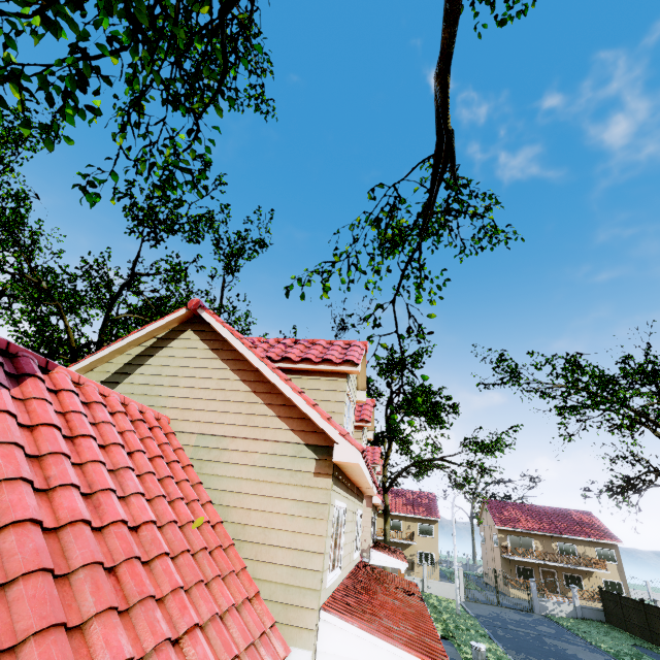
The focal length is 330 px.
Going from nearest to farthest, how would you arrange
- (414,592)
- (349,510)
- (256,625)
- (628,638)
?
(256,625)
(349,510)
(414,592)
(628,638)

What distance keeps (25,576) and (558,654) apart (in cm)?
2840

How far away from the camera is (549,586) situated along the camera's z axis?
37812 mm

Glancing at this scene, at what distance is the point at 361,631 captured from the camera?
5.07 meters

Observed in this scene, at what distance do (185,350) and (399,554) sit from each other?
66.5 ft

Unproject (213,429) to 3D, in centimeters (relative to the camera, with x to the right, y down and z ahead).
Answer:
(-247, 212, 703)

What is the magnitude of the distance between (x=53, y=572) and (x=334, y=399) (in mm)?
5295

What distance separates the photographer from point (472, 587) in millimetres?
39500

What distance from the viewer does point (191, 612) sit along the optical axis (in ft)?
12.1

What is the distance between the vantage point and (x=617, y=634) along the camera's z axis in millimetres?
24453

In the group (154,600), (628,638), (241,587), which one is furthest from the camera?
(628,638)

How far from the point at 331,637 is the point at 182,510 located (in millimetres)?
3035

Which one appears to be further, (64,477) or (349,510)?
(349,510)

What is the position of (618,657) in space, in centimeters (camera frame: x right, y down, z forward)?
(1746, 1983, 1998)

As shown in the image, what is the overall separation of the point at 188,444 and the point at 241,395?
147cm

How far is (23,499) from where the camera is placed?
9.38 ft

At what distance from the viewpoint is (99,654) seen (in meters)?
2.57

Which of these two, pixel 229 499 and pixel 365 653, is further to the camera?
pixel 229 499

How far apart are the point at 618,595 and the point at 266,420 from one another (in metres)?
37.7

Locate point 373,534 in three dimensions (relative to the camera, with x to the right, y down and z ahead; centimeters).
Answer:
(289, 1352, 2180)

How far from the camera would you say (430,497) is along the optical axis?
4697cm

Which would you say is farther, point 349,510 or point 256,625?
point 349,510

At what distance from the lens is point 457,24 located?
6.73 metres
